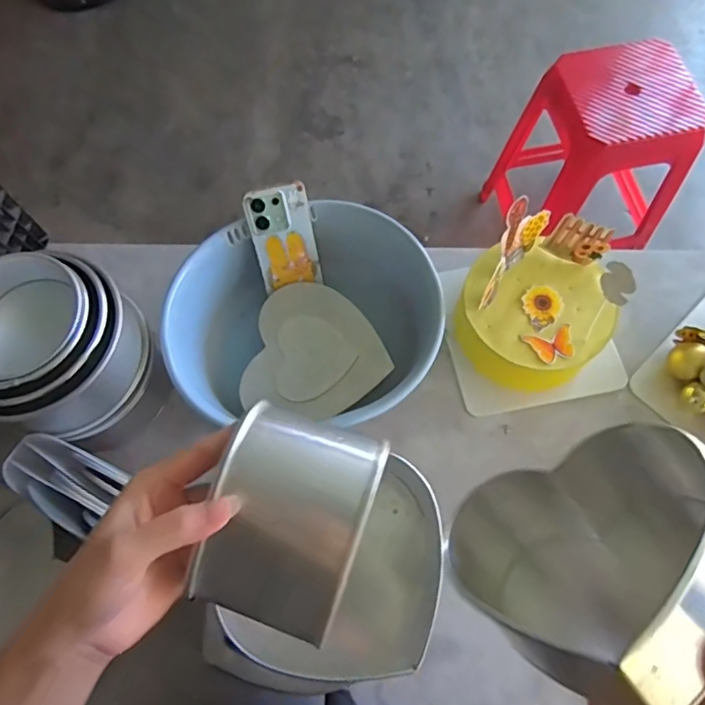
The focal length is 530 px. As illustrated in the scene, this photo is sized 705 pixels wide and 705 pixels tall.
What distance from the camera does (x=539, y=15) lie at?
189.2 cm

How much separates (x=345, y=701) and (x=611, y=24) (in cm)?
222.0

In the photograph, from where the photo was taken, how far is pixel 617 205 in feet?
5.299

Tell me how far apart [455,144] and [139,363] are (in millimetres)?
1406

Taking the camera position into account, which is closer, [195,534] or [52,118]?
[195,534]

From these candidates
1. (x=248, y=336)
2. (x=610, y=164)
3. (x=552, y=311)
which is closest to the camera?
(x=552, y=311)

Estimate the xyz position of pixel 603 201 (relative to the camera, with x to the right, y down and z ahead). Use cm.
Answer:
(77.5, -46.5, 162.9)

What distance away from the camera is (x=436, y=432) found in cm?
65.3

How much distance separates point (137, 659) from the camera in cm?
58.5

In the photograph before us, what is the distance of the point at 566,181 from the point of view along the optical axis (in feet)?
3.827

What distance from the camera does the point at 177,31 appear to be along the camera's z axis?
1.848 m

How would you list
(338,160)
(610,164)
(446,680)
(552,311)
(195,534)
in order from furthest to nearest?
(338,160) → (610,164) → (552,311) → (446,680) → (195,534)

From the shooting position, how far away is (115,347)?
1.732ft

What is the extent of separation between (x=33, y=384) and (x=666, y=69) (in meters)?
1.268

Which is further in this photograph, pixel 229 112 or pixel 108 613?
pixel 229 112

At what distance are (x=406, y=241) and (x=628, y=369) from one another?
1.104 ft

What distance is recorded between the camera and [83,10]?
6.556ft

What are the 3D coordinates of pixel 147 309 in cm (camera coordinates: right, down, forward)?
(-28.1, -6.0, 71.7)

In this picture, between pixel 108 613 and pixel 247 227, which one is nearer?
pixel 108 613

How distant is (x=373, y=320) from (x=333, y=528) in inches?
16.95

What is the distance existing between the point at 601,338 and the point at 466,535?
1.084ft

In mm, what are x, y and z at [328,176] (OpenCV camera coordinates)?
(-73, -537, 1600)

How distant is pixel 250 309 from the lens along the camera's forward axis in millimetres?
717
